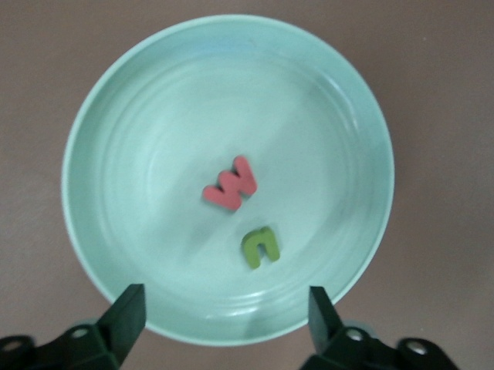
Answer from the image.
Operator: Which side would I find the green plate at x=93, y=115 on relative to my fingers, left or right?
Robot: left
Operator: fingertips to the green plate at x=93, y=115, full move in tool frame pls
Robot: left 7.2 cm, then up 9.8 cm, then forward 0.6 cm
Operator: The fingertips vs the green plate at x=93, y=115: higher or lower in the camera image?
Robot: lower
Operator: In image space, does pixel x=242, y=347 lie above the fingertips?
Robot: no
